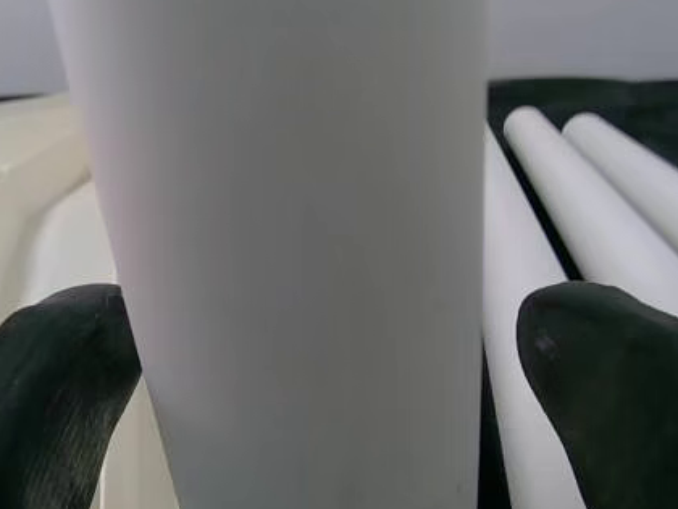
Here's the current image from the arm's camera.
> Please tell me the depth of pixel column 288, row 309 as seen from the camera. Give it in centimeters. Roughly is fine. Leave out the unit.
6
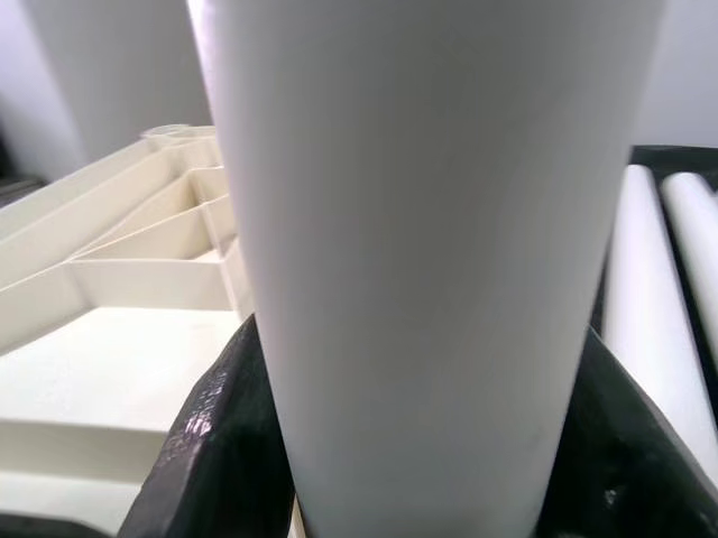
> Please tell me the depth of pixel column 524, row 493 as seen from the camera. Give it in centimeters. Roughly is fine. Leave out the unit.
6
